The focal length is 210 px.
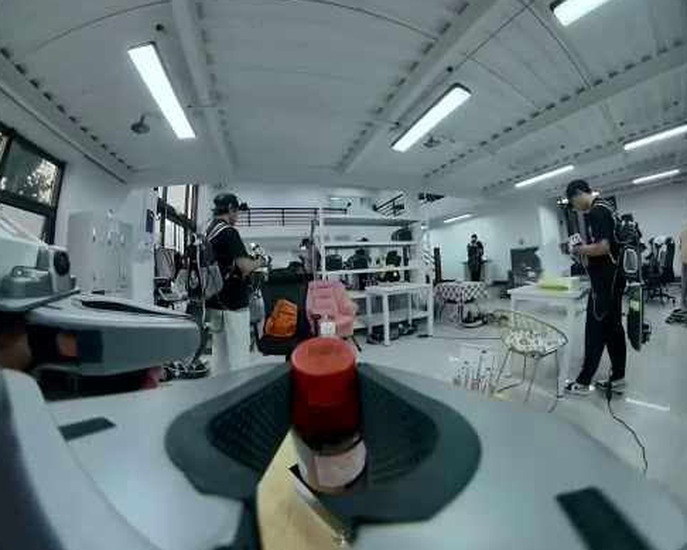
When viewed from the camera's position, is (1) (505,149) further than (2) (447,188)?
No

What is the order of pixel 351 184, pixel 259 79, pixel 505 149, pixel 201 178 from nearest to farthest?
pixel 259 79 → pixel 505 149 → pixel 201 178 → pixel 351 184

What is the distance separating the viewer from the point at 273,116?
2078mm

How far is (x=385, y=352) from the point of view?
2.555 meters

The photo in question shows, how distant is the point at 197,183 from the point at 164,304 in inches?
97.11

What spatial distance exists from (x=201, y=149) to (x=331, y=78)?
85.53 inches

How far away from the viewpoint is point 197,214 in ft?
21.751

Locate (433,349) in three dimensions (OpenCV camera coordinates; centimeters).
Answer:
(110.7, 92.7, 249.8)

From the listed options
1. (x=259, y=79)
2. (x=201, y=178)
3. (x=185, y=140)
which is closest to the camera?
(x=259, y=79)

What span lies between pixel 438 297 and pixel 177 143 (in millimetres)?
5027

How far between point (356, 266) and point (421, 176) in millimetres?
2504

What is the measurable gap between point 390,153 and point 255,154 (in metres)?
2.190

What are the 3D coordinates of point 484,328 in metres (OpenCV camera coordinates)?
(2.133, 0.831, 2.933)

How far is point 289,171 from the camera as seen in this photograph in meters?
3.371

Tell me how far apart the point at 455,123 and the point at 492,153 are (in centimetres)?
91.1

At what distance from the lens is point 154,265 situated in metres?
3.615

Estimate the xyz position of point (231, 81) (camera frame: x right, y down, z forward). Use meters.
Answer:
(-1.054, -1.852, 1.424)

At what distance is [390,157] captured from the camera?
329.4 centimetres

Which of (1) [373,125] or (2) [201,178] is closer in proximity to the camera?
(1) [373,125]

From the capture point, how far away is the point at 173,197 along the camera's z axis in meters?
4.912

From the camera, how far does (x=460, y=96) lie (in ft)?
4.712

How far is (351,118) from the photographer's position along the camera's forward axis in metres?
2.157
